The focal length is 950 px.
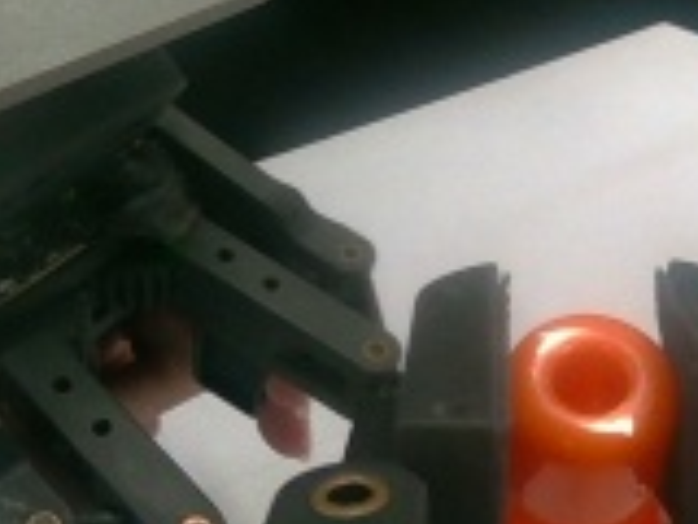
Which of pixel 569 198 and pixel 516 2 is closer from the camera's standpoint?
pixel 569 198

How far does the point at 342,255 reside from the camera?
18.6cm

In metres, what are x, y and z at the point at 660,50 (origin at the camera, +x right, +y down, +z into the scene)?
(0.192, -0.131, 0.567)

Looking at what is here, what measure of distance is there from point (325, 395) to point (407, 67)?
0.714 meters

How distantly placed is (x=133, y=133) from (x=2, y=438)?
53mm

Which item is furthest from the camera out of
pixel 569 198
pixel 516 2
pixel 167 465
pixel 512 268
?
pixel 516 2

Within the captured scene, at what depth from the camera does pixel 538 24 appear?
3.189 ft

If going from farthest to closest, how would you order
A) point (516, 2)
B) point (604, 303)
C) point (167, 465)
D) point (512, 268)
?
point (516, 2), point (512, 268), point (604, 303), point (167, 465)

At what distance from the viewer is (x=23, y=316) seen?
6.62 inches

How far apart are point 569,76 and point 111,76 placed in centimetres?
44.8

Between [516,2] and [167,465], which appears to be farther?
[516,2]

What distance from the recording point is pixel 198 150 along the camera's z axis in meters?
0.189

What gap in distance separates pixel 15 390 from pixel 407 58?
2.428ft

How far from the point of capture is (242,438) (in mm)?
340

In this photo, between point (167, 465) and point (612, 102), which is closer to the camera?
point (167, 465)

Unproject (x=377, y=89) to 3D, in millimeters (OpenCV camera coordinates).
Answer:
(28, -150, 842)

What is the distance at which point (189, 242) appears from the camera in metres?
0.181

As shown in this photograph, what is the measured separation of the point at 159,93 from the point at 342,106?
665mm

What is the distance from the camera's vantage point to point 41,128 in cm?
14.7

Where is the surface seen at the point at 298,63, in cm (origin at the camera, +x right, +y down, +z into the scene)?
(-3.8, -16.3, 80.4)

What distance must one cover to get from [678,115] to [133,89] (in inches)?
15.51

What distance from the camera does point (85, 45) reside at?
130mm

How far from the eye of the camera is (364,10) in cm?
85.6
